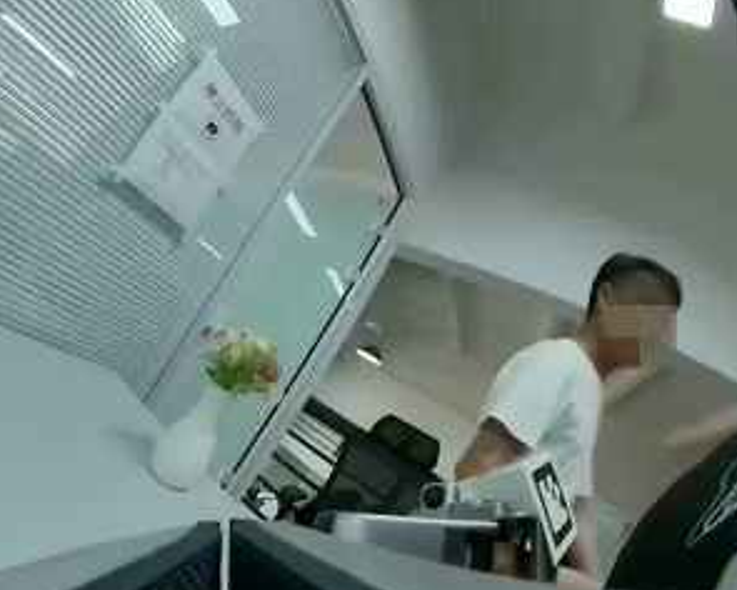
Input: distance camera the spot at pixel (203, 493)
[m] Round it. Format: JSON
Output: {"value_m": 0.6}
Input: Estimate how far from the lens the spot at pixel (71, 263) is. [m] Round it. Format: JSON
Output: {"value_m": 0.8}
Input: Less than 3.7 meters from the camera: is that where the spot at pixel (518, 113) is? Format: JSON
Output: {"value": true}
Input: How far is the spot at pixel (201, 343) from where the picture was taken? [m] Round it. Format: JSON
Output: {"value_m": 1.3}
